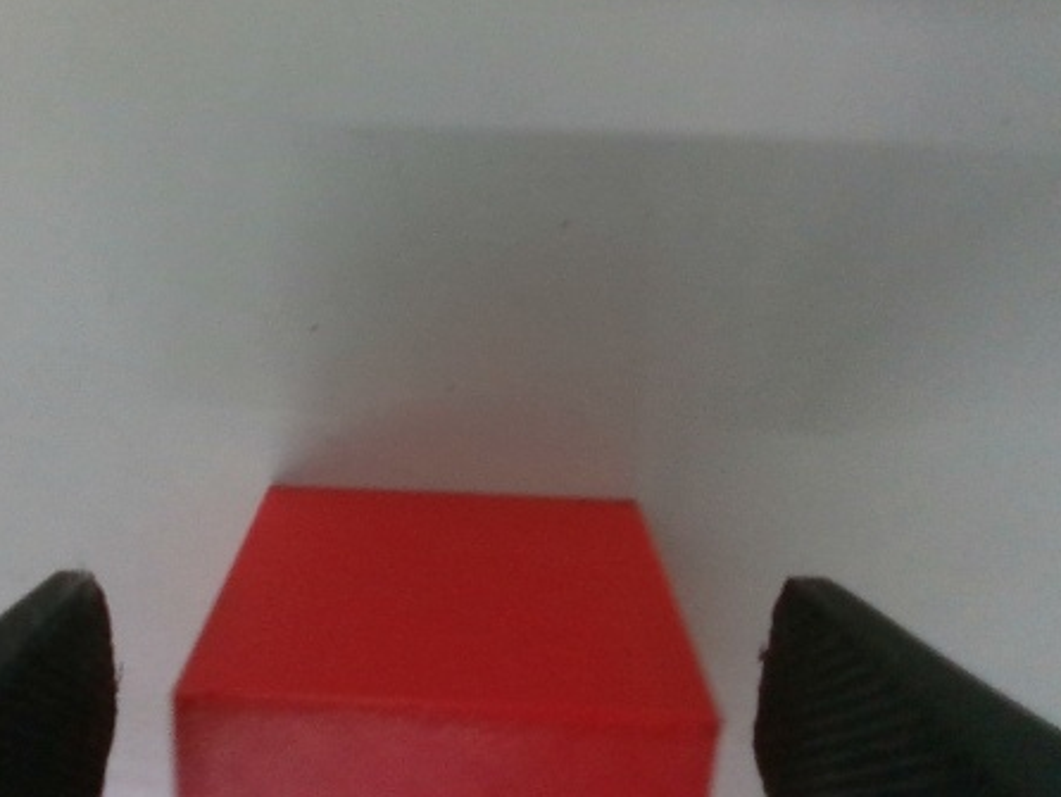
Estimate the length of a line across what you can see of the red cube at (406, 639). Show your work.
Actual span ≈ 5.7 cm
Edge pixels: (198, 639), (691, 639)
Apparent span = 691 - 198 = 493 px
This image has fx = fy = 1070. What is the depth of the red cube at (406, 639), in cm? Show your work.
Depth = focal length · actual span / apparent span = 1070 · 5.7 / 493 = 12.4 cm
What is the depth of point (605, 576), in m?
0.135
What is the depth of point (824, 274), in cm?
14.3
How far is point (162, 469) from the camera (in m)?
0.154
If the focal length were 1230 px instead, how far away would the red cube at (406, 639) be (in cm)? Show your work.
Depth = focal length · actual span / apparent span = 1230 · 5.7 / 493 = 14.2 cm
